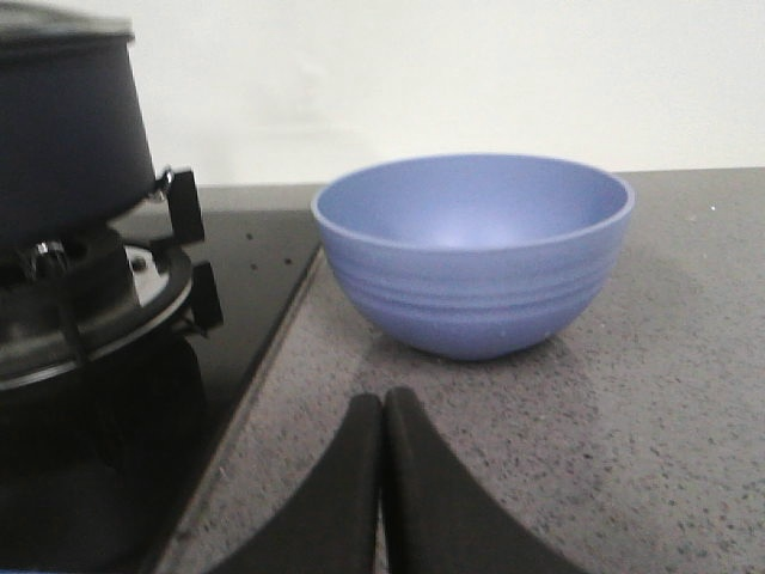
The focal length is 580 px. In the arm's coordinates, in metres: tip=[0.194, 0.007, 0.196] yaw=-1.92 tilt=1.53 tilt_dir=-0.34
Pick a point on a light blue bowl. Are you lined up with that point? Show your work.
Light blue bowl: pixel (472, 251)
Going straight down, the gripper lands: below the picture
Error right in the picture ≈ 0.032 m
Error up in the picture ≈ 0.105 m
Picture right, in the arm's axes = (cos(yaw), sin(yaw)) = (cos(-1.92), sin(-1.92)) = (-0.342, -0.940)
Picture up, in the arm's axes = (-sin(yaw), cos(yaw)) = (0.940, -0.342)
Move = error right × picture right + error up × picture up = 0.032 × (-0.342, -0.940) + 0.105 × (0.940, -0.342) = (0.088, -0.066) m
Goal = tip + move = (0.194, 0.007) + (0.088, -0.066) = (0.282, -0.059) m
Distance to move = √(0.088² + (-0.066)²) = 0.110 m
Lined up (within 0.02 m)? 0.110 ≥ 0.02, so no
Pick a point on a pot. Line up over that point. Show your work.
Pot: pixel (65, 132)
Going straight down, the gripper lands: below the picture
Error right in the picture ≈ -0.141 m
Error up in the picture ≈ 0.177 m
Picture right, in the arm's axes = (cos(yaw), sin(yaw)) = (cos(-1.92), sin(-1.92)) = (-0.342, -0.940)
Picture up, in the arm's axes = (-sin(yaw), cos(yaw)) = (0.940, -0.342)
Move = error right × picture right + error up × picture up = -0.141 × (-0.342, -0.940) + 0.177 × (0.940, -0.342) = (0.215, 0.072) m
Goal = tip + move = (0.194, 0.007) + (0.215, 0.072) = (0.409, 0.079) m
Distance to move = √(0.215² + 0.072²) = 0.227 m
Already lined up (within 0.02 m)? 0.227 ≥ 0.02, so no
